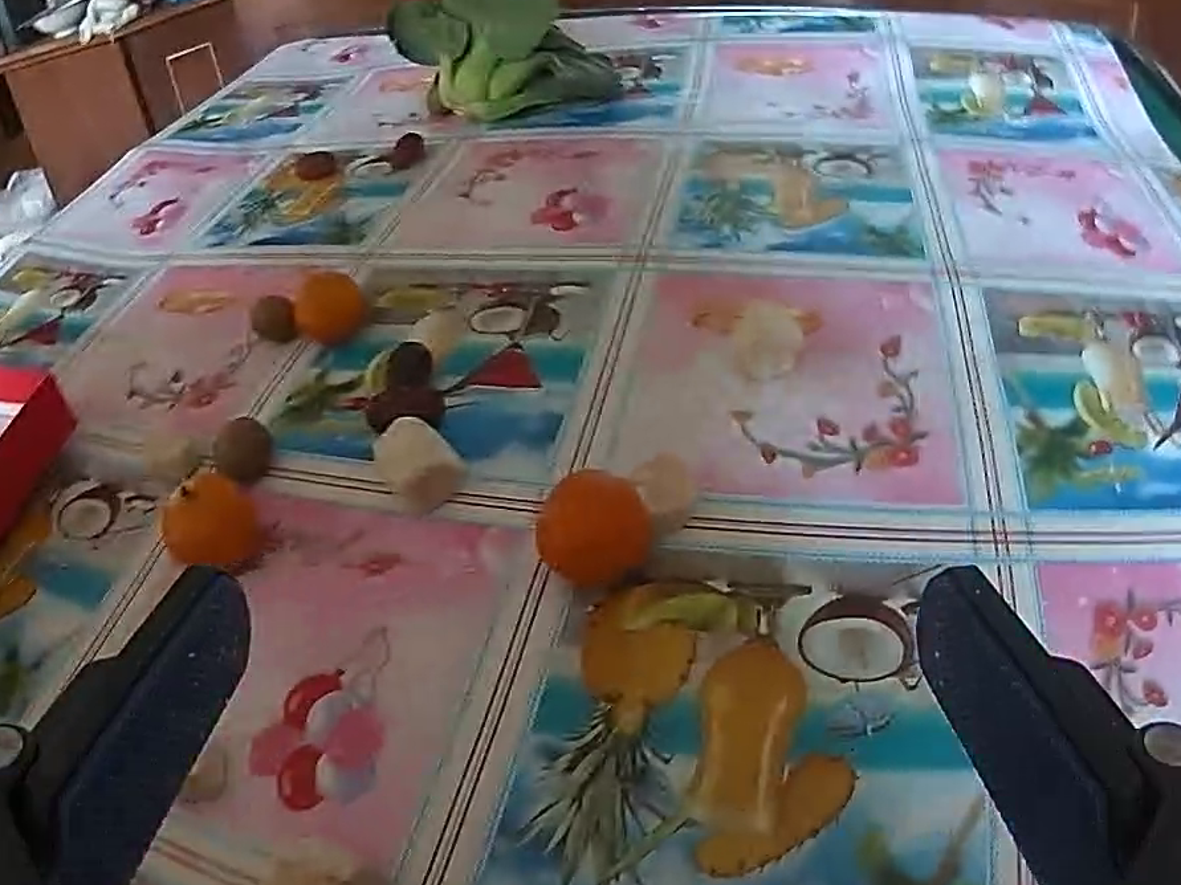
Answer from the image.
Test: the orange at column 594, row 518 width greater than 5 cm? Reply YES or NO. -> NO
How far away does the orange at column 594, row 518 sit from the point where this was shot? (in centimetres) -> 22.7
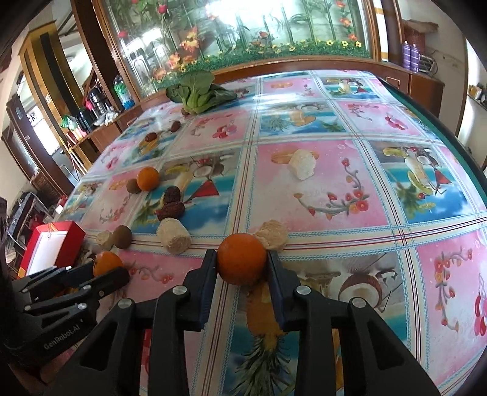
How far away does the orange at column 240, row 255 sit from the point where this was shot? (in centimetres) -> 10.7
